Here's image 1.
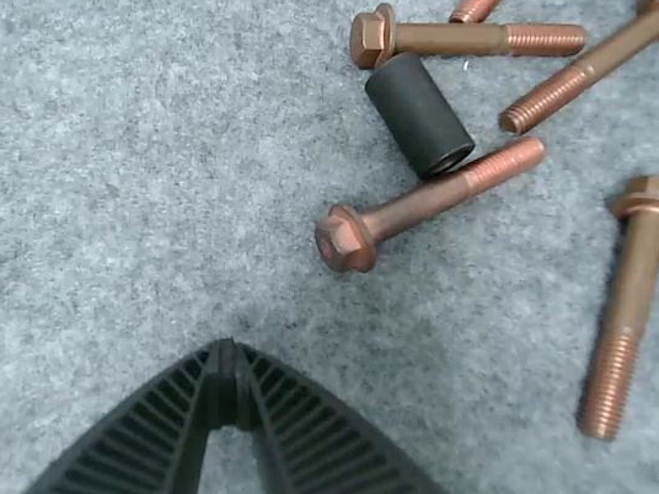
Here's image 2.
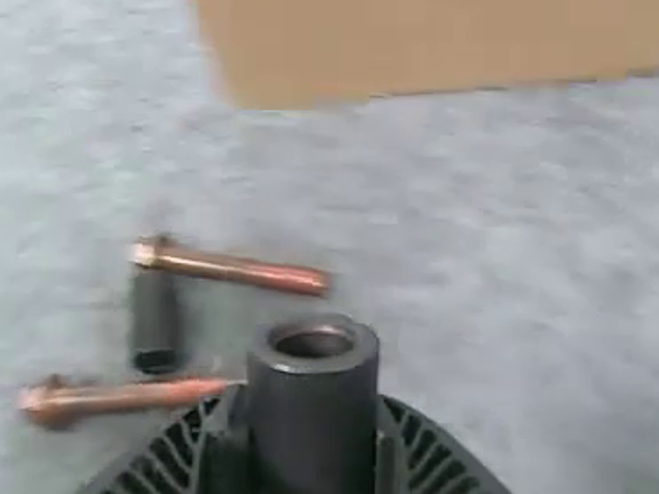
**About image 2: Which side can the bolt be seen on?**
left

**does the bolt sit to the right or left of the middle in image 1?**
right

